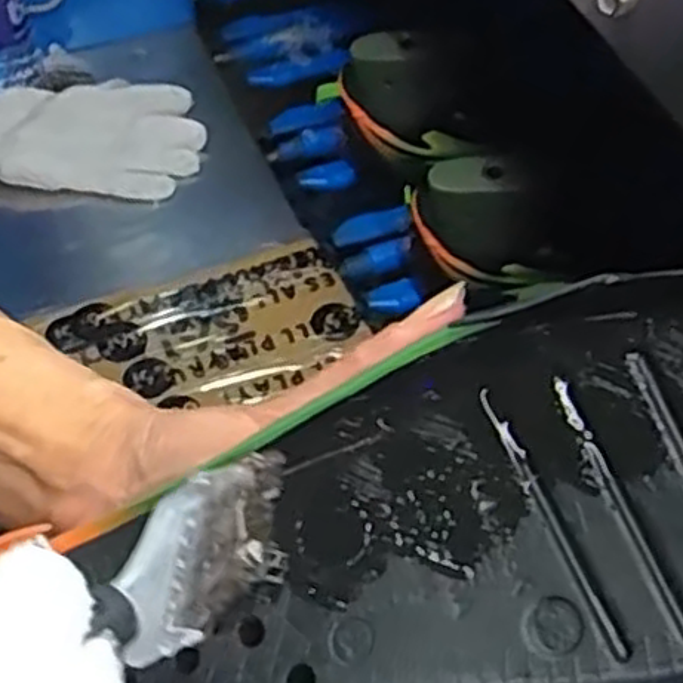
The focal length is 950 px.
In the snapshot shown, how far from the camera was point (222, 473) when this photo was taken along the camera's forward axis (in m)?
0.239

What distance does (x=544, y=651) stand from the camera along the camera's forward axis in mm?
216

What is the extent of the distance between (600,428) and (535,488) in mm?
22

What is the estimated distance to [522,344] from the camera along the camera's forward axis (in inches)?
9.53

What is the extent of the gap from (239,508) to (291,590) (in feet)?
0.080

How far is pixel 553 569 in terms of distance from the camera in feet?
0.740

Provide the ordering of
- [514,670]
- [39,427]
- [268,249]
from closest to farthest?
[514,670], [39,427], [268,249]

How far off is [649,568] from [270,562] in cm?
9.3

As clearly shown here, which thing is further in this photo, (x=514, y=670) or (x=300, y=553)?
(x=300, y=553)

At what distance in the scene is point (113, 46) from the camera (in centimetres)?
86.2

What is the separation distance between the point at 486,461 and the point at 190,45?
71.6 cm

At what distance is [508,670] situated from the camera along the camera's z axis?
0.216m

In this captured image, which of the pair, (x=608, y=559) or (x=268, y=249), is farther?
(x=268, y=249)

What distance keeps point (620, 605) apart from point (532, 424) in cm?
4.9

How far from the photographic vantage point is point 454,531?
0.237 metres

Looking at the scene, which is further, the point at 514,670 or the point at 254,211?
the point at 254,211

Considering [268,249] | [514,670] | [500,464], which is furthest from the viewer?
[268,249]

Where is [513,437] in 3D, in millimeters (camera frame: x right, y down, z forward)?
(44, 24, 241)

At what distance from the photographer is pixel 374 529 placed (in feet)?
0.794

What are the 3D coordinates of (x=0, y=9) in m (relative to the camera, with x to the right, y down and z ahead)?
(-0.257, -0.250, 0.732)

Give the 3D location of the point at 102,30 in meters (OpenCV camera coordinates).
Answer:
(-0.217, -0.283, 0.881)

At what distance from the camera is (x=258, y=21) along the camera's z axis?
916 mm

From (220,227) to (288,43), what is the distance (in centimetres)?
25.9
